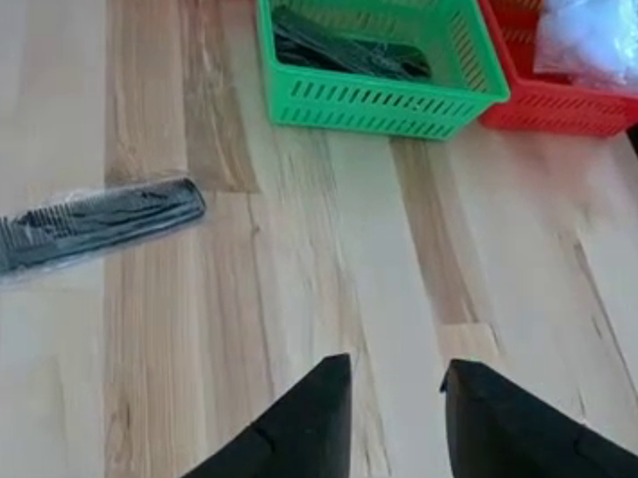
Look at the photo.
Which way does the white plastic-wrapped packet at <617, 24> need to move, left or right, to be horizontally centred in the photo?

left

Judging by the photo, is the white plastic-wrapped packet more to the left or more to the right than the green bin at <389, 2>?

right

